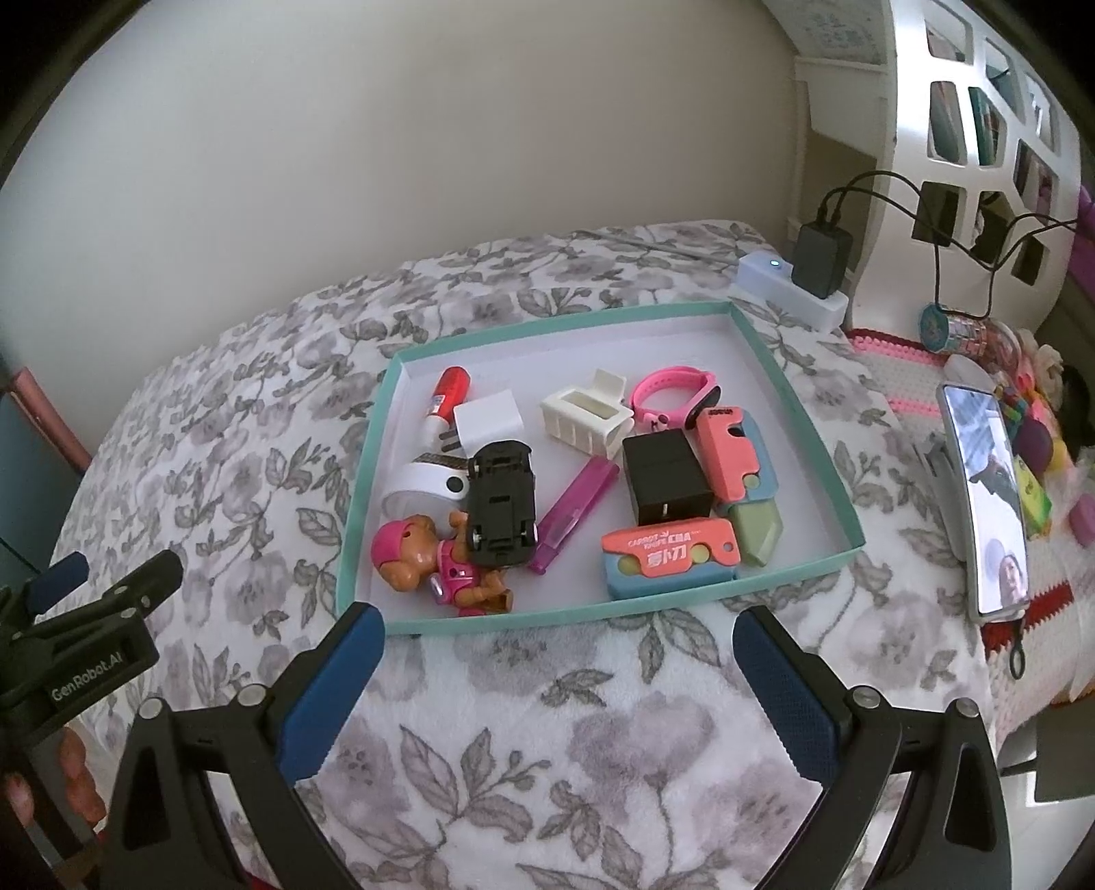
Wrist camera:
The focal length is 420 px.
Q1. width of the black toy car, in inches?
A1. 1.4

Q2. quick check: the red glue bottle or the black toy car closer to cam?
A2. black toy car

